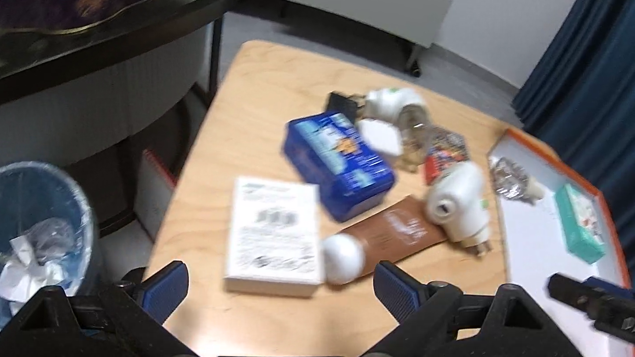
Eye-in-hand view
Input: will need to grip the white box located at (274, 230), how wide is it
In inches, please.
Output: 2.2 in.
Input: which one closer to camera, the purple basket or the blue waste bin?
Output: The purple basket.
